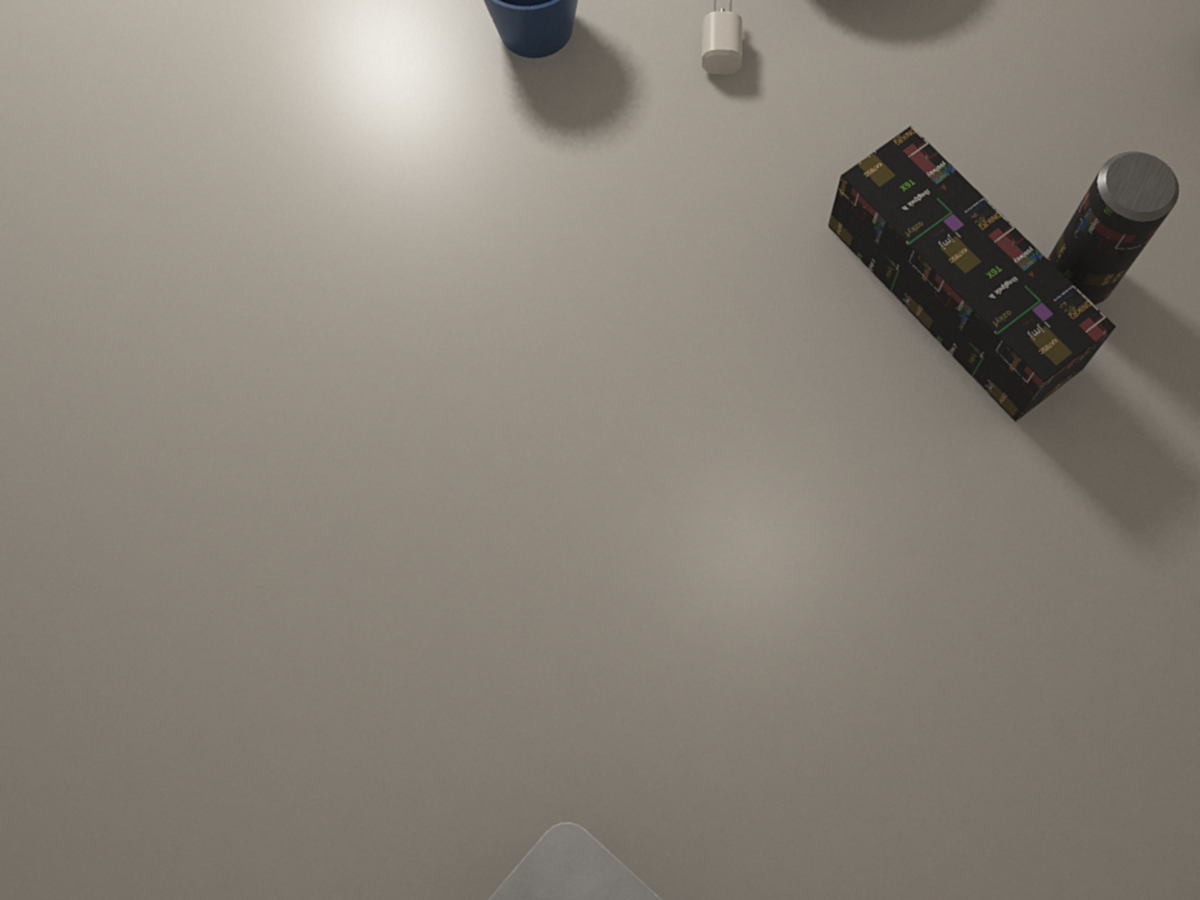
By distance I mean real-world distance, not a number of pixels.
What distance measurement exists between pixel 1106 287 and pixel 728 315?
0.27 metres

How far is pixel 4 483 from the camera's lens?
37.70 inches

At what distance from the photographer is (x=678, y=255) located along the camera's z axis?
3.293 feet

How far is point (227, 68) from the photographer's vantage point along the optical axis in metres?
1.08

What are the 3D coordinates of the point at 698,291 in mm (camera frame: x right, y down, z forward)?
(75, -121, 992)

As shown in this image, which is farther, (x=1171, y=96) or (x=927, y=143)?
(x=1171, y=96)

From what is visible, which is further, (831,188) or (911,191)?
(831,188)

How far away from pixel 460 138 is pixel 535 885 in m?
0.59

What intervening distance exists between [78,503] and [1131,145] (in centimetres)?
84.9

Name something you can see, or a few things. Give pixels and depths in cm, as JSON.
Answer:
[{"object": "box", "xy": [966, 273], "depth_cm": 90.7}, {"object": "can", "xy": [1115, 222], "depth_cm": 86.5}]

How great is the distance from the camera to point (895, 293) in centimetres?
98.1

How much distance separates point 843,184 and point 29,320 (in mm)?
626

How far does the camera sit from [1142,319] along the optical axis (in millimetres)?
971

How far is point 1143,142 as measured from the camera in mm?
1024

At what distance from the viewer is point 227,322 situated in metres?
1.00

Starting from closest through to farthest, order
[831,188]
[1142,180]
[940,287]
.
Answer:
1. [1142,180]
2. [940,287]
3. [831,188]

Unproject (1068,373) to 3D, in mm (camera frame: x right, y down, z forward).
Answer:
(332, -54, 922)

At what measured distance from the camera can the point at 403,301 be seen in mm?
998
